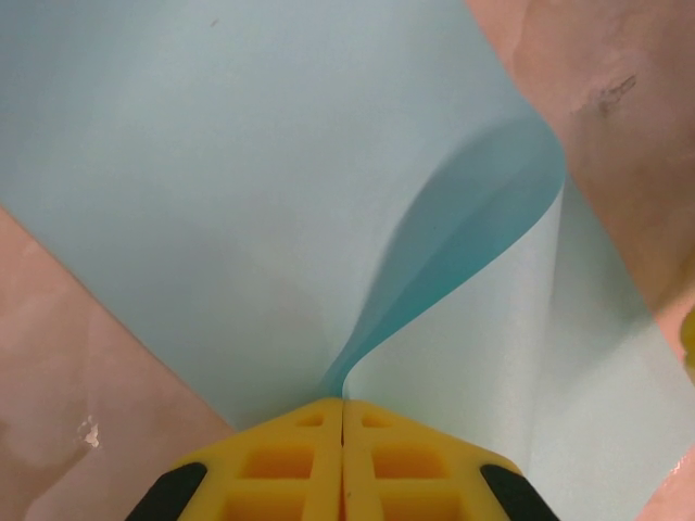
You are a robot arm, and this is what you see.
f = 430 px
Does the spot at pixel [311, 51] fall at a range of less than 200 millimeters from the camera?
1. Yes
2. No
1
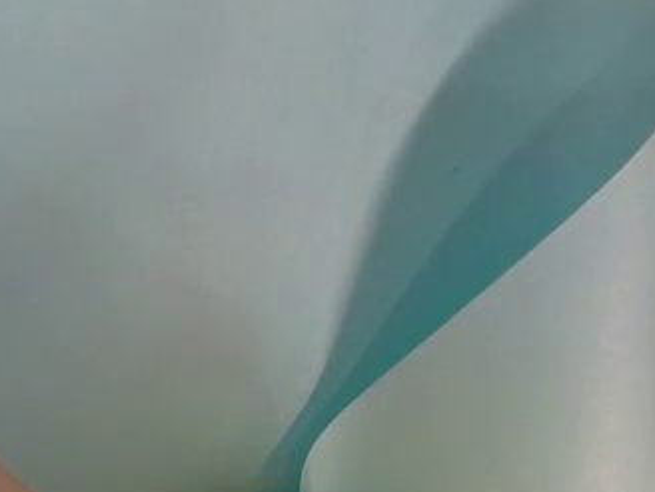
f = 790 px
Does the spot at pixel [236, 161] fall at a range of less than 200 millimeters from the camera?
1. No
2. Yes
2
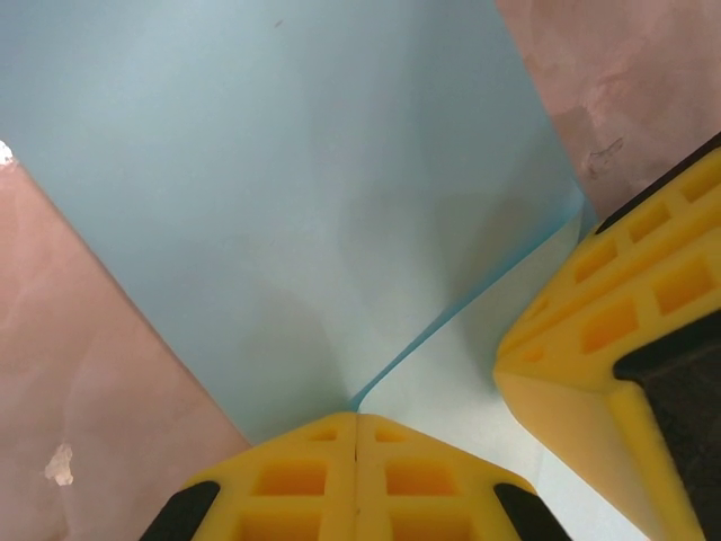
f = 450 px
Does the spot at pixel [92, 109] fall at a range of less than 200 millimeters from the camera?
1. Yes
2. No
1
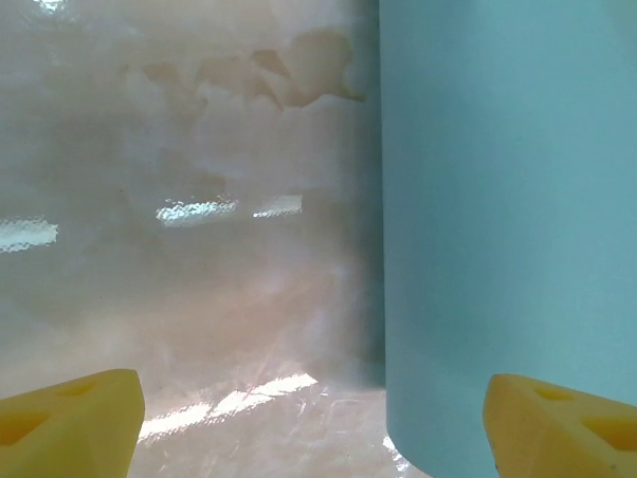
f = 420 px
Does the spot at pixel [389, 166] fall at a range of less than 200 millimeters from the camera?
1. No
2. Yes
2
